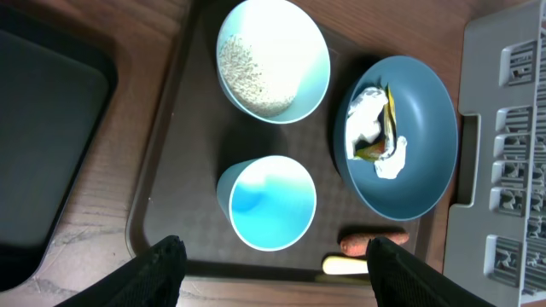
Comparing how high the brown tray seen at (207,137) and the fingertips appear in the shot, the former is higher.
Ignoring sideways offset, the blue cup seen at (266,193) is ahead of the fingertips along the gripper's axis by 180 millimetres.
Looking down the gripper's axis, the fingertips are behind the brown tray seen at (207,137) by 189 millimetres.
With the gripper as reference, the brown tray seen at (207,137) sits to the left.
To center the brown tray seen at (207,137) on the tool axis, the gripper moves 68 millimetres left and 37 millimetres down.
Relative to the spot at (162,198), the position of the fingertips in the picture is lower.
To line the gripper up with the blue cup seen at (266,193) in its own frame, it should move 9 millimetres left and 98 millimetres down.
